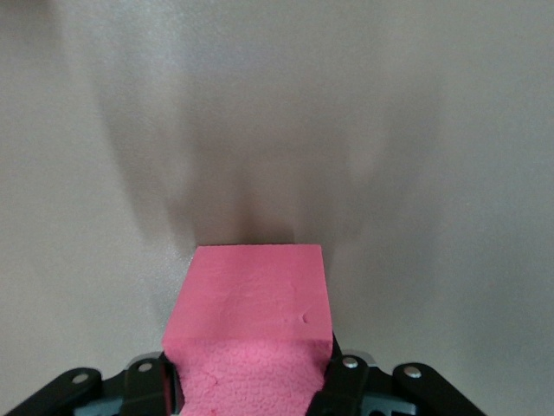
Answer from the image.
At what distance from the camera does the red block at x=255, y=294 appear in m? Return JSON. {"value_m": 0.123}
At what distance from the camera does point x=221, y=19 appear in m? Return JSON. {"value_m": 0.129}
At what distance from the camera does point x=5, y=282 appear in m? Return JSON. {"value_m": 0.159}
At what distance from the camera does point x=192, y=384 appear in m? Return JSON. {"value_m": 0.114}
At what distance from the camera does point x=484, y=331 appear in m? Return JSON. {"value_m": 0.204}
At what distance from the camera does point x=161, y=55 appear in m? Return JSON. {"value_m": 0.131}
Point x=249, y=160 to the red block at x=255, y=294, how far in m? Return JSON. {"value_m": 0.060}
